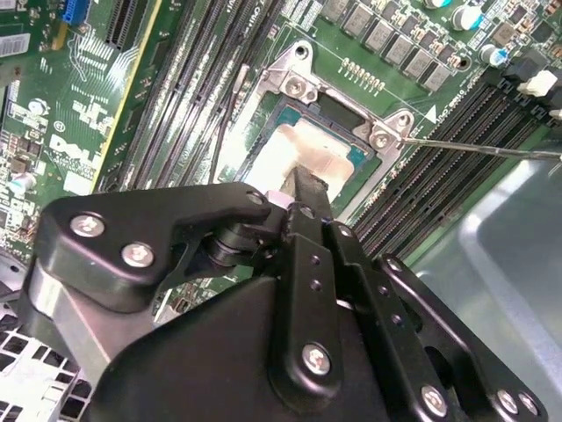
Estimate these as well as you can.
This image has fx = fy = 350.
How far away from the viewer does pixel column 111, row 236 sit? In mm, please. About 71 millimeters
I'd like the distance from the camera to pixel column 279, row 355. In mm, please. About 64 millimeters
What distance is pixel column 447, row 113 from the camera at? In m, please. About 0.160 meters
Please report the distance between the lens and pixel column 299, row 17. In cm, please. About 14.1 centimeters
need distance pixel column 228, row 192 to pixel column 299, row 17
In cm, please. About 8.3 centimeters
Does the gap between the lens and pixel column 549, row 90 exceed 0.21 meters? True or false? False
